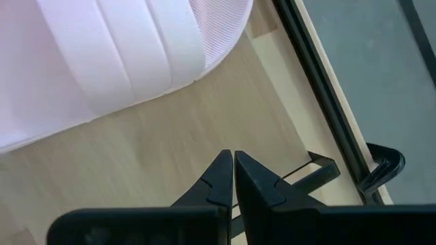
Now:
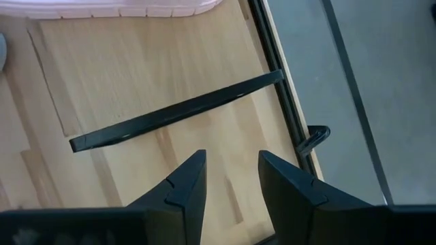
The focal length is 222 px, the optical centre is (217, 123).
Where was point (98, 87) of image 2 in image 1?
hidden
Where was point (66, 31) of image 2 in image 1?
[40, 153]
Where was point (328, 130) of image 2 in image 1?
[402, 159]
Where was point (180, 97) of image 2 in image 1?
hidden
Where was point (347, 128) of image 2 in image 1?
[415, 96]
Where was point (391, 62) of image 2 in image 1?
out of view
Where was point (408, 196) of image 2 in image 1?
out of view
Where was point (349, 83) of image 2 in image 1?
[417, 38]
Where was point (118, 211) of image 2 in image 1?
on the gripper
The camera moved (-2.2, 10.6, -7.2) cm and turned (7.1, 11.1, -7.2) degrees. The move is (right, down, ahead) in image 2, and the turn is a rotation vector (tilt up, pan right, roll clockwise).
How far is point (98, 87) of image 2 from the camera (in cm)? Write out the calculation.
Match in image 1: hidden, so can't triangulate
Depth ~ 20.7 cm
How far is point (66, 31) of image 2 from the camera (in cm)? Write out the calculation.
Match in image 1: (40, 153)
Lens distortion: small
Without the rotation = (40, 153) rotated by (-7.1, -11.1, 7.2) degrees = (-55, 160)
Parallax in y = 160 - 31 = 129 px
Pixels from centre = 160 - 123 = 37 px
Depth = (focal length * move down - pixels from centre * move ahead) / parallax = (222 * 10.6 - 37 * (-7.2)) / 129 = (2353.2 - (-266.4)) / 129 = 2619.6 / 129 = 20.3 cm
